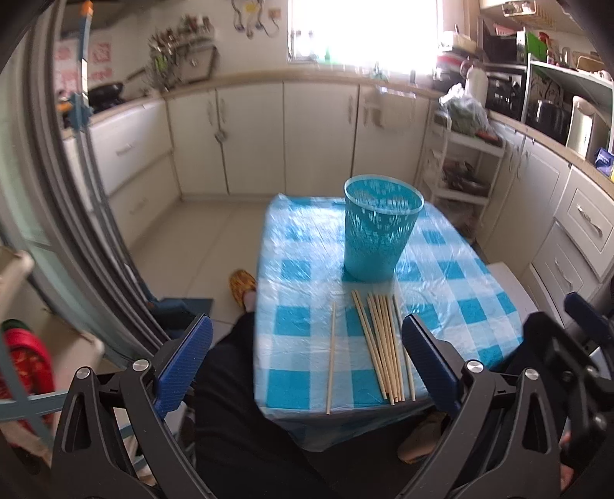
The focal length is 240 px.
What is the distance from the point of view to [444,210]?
3.525 feet

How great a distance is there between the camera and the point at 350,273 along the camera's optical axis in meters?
0.433

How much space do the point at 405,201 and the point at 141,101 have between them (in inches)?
50.64

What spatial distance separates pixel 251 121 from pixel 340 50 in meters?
0.880

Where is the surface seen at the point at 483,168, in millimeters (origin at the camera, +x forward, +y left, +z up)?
(947, -958, 437)

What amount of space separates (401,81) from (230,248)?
1550 mm

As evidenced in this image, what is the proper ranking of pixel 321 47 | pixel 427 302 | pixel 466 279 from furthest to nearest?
pixel 321 47 > pixel 466 279 > pixel 427 302

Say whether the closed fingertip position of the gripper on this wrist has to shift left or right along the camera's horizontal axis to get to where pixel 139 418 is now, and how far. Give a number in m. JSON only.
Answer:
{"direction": "left", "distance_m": 0.046}

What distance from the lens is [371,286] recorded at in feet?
1.355

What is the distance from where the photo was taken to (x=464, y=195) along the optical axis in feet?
3.019

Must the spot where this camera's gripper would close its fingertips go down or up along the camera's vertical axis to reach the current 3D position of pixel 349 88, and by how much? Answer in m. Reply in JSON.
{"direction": "up", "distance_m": 0.804}

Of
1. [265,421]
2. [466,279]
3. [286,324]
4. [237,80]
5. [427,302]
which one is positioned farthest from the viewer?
[237,80]

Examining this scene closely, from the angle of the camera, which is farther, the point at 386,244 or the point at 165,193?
the point at 165,193

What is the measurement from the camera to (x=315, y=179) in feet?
4.183

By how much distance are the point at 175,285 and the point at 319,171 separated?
93.1 cm

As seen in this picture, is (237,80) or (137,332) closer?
(137,332)

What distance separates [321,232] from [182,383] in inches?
18.62

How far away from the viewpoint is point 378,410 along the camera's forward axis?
248mm

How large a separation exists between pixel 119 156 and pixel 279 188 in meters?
0.911

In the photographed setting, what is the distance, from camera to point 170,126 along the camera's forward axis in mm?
1103

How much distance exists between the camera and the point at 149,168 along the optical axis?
104.4 centimetres

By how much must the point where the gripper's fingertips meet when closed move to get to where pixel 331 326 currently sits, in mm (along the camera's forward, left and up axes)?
(219, -41, -83)

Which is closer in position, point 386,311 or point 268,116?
point 386,311

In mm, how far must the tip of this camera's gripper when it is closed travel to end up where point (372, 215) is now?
231

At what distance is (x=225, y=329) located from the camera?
0.797 meters

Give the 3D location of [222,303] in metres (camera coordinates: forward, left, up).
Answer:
(0.883, 0.327, -0.214)

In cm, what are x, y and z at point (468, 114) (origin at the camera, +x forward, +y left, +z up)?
(68.7, -68.3, 56.5)
